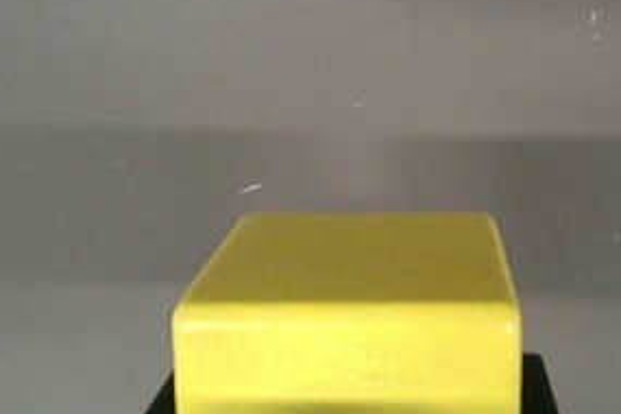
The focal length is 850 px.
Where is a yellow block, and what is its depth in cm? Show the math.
Position in the image: (347, 341)
Endpoints: (177, 412), (517, 412)
Apparent span = 517 - 177 = 340 px
Actual span ≈ 5.3 cm
Distance from the camera = focal length × actual span / apparent span = 850 × 5.3 / 340 = 13.2 cm
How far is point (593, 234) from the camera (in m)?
0.26
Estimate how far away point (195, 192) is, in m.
0.26
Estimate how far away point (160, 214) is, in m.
0.26
